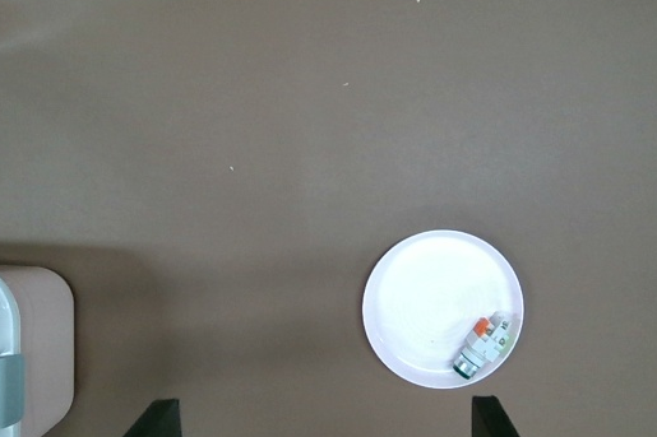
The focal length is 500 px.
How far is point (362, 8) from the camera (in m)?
0.578
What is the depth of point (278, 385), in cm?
59.7
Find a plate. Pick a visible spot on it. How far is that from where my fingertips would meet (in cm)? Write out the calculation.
Where the fingertips would meet: at (326, 407), depth ≈ 16.4 cm
Plate: at (442, 279), depth ≈ 58.3 cm
Forward = object depth - fingertip depth = 58.3 - 16.4 = 41.9 cm
Right of the fingertips ≈ 10.9 cm
Down from the fingertips ≈ 0.2 cm
Distance = sqrt(forward^2 + right^2 + down^2) = sqrt(41.9^2 + 10.9^2 + 0.2^2) = 43.3 cm
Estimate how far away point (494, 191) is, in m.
0.580
